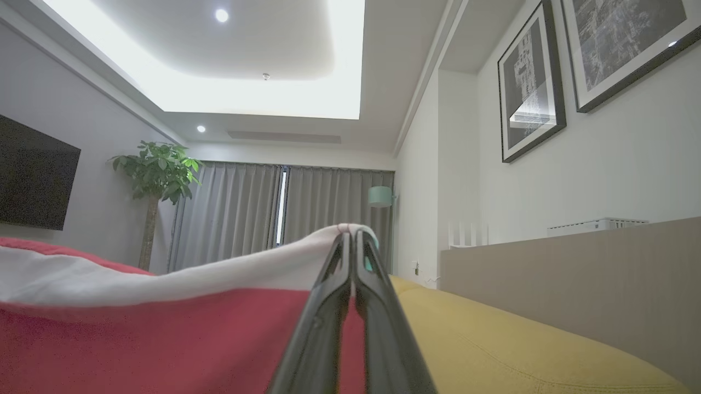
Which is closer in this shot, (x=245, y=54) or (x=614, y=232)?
(x=614, y=232)

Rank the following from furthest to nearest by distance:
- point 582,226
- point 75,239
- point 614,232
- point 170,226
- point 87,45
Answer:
point 170,226 → point 75,239 → point 87,45 → point 582,226 → point 614,232

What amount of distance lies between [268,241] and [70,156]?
2068 mm

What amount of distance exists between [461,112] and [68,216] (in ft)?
10.726

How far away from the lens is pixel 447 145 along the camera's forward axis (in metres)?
1.757

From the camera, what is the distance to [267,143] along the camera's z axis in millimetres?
3779

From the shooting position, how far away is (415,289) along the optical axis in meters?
1.307

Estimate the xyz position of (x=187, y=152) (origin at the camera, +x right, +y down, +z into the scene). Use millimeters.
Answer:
(-2283, -931, 3744)

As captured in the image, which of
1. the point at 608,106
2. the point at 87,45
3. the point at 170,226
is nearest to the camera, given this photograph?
the point at 608,106

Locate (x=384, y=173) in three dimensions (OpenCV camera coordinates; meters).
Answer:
(0.469, -0.643, 3.798)

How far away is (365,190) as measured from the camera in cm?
374.1

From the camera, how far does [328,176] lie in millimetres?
3776

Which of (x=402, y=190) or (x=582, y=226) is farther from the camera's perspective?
(x=402, y=190)

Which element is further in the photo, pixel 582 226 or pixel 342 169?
pixel 342 169

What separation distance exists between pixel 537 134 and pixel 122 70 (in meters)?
3.354

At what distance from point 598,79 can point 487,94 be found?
927 millimetres

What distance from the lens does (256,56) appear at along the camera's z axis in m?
2.255

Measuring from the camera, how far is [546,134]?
1.084 metres

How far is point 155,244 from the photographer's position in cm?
329.9

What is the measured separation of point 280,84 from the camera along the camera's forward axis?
2.593 meters

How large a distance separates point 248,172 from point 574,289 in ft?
12.476

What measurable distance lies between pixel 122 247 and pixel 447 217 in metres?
3.227

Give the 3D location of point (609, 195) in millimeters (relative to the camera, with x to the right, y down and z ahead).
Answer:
(811, -75, 819)
